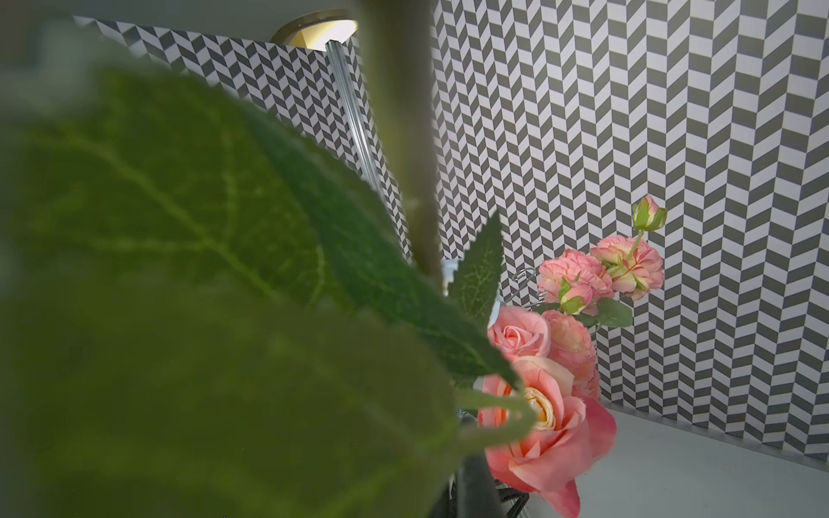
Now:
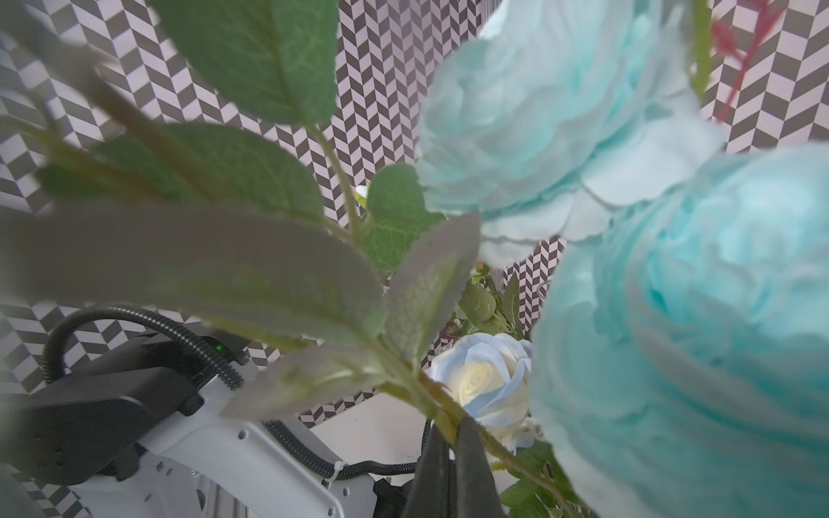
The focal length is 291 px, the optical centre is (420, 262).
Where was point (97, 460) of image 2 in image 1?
out of view
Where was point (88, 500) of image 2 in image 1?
out of view
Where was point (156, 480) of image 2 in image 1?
out of view
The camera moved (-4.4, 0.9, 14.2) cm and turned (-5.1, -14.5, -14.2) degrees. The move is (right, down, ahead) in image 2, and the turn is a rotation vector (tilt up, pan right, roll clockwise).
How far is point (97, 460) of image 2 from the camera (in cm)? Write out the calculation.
Match in image 1: out of view, so can't triangulate
Estimated depth ≈ 16.3 cm
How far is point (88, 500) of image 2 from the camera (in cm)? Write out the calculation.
Match in image 1: out of view, so can't triangulate
Estimated depth ≈ 18.5 cm
